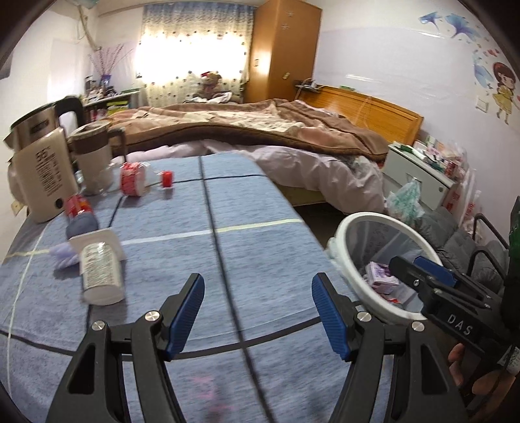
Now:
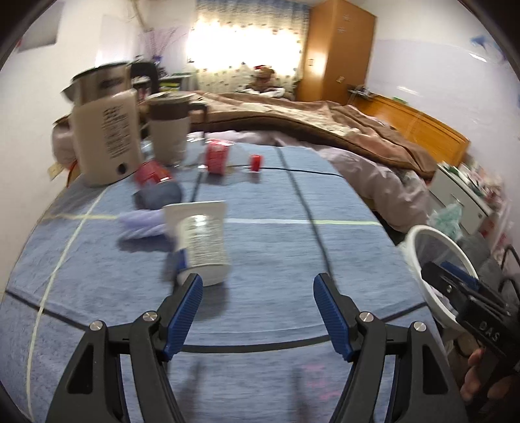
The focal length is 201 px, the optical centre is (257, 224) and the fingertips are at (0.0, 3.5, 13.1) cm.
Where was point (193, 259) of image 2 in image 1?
[87, 282]
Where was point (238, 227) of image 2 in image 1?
[141, 247]
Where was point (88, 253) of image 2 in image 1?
[35, 284]
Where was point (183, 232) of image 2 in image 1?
[83, 259]
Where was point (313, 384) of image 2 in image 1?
[202, 395]
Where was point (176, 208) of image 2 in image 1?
[77, 239]
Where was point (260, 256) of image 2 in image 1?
[157, 273]
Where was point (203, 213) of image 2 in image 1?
[96, 241]
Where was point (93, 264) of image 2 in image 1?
[39, 293]
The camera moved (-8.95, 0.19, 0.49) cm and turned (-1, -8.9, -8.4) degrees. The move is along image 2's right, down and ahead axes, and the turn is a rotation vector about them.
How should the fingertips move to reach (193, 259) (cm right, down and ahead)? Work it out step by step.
In image 1: (87, 282)
Lens distortion: too large to triangulate
Depth by eye ≈ 14.6 cm
Right of the camera ≈ -4.8 cm
Down from the camera ≈ 2.7 cm
Offset = (right, down, depth) - fingertips = (-4.8, 2.7, 14.6) - (0.0, 3.5, 13.1) = (-4.8, -0.8, 1.5) cm
If I closed now, would that point be between the fingertips? no
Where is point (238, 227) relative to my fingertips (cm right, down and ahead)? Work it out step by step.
In image 1: (141, 247)
Lens distortion: too large to triangulate
Depth by eye ≈ 23.9 cm
Right of the camera = (x - centre x) * depth / focal length = (238 - 257) * 23.9 / 201 = -2.3 cm
Down from the camera = (y - centre y) * depth / focal length = (227 - 224) * 23.9 / 201 = 0.4 cm
Offset = (right, down, depth) - fingertips = (-2.3, 0.4, 23.9) - (0.0, 3.5, 13.1) = (-2.3, -3.1, 10.8) cm
If I closed now, would that point be between the fingertips? no
